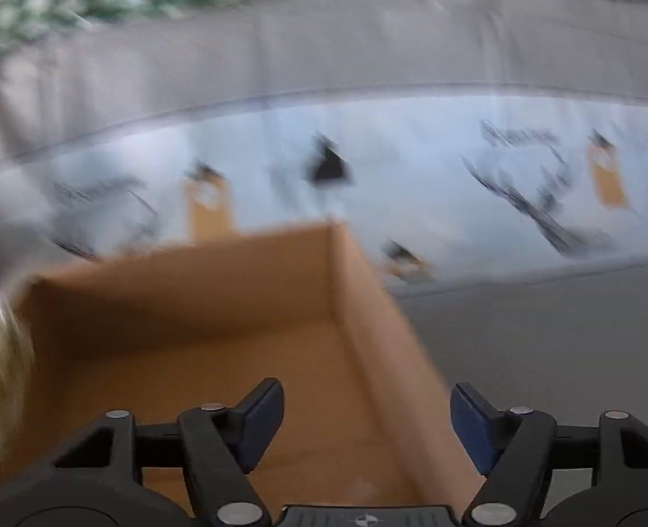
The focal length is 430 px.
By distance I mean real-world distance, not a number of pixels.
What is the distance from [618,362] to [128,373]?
1.515ft

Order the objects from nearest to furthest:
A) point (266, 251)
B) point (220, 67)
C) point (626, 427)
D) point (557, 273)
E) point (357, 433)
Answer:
1. point (626, 427)
2. point (357, 433)
3. point (266, 251)
4. point (557, 273)
5. point (220, 67)

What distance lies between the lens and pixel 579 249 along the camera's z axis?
507 millimetres

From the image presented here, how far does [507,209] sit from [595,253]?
14.3 centimetres

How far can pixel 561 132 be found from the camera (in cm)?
58.4

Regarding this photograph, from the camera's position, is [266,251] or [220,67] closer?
[266,251]

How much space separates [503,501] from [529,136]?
0.641m

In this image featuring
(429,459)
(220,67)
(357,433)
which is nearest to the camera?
(429,459)

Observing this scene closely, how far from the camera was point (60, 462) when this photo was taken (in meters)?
0.067

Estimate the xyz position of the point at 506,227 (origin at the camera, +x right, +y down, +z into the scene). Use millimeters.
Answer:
(249, -51, 554)

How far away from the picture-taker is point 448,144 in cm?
58.1

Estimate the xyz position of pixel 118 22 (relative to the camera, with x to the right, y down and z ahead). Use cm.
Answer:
(-28.8, -33.0, 47.5)

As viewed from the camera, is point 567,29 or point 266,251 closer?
point 266,251

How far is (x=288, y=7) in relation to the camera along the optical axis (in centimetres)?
51.3

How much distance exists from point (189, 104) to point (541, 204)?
20.59 inches

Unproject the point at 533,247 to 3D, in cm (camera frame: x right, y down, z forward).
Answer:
(27.3, -2.4, 51.8)

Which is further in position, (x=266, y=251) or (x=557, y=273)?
(x=557, y=273)

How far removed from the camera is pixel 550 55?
0.563 metres

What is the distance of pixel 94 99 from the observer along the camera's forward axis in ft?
1.672

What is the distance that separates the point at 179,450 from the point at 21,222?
0.610 metres

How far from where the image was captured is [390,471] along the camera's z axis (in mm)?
252

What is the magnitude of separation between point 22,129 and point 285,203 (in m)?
0.416

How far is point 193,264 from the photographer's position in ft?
1.086
